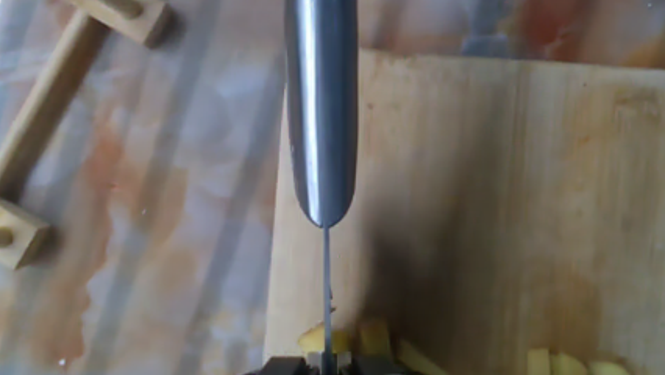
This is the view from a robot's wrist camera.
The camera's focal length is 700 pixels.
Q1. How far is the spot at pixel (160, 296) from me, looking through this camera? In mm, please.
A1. 322 mm

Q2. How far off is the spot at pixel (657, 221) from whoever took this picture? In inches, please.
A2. 11.6 in

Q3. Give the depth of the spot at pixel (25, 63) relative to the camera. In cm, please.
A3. 32.0 cm

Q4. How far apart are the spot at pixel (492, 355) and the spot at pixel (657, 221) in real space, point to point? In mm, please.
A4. 89 mm

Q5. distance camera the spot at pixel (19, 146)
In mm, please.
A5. 315 mm

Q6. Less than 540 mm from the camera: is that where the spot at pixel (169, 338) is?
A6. Yes

